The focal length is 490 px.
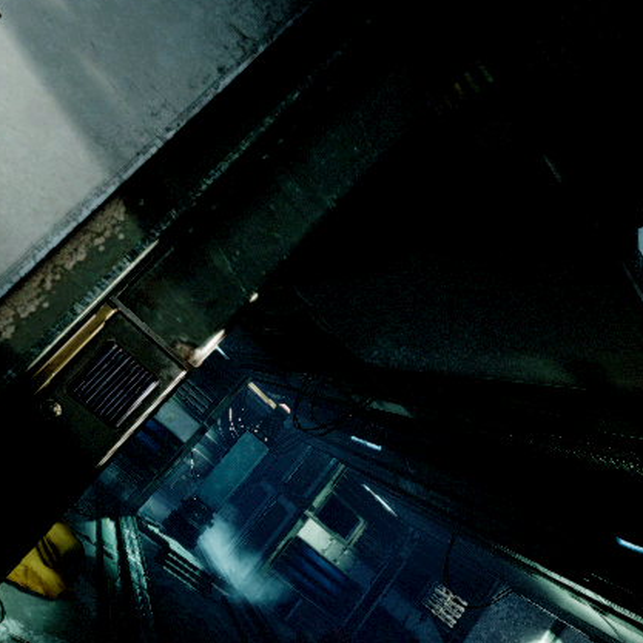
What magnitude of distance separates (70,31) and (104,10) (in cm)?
11

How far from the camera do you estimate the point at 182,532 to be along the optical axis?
1260 centimetres

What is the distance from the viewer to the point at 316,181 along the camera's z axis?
5.23 feet

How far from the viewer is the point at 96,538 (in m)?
8.06

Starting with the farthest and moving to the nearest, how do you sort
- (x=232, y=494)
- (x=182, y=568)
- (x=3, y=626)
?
(x=232, y=494)
(x=182, y=568)
(x=3, y=626)

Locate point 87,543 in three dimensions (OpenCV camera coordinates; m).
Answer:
(-3.85, 3.65, 7.58)

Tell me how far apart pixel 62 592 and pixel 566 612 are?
9.03 metres

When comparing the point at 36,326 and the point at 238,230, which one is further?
the point at 238,230

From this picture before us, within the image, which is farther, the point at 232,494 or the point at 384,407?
the point at 232,494

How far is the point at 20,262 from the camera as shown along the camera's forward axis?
1.23m

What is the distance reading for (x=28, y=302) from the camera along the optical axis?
1.24 meters

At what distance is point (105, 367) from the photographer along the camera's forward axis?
1307mm

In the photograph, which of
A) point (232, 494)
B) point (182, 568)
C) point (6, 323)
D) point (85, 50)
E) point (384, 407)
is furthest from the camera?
point (232, 494)

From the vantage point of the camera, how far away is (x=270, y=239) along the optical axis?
152 centimetres

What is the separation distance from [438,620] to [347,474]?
4.32 meters

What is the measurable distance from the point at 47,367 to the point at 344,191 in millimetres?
1023

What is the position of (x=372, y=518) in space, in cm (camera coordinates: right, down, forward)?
(147, 586, 1406)

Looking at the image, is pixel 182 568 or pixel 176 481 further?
pixel 176 481

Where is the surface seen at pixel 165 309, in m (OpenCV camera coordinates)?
(-0.44, -0.03, 1.38)

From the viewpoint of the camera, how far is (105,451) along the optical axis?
51.0 inches

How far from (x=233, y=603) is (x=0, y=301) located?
12760mm

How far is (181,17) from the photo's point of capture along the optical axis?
4.71ft

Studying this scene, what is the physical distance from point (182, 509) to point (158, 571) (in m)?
2.45
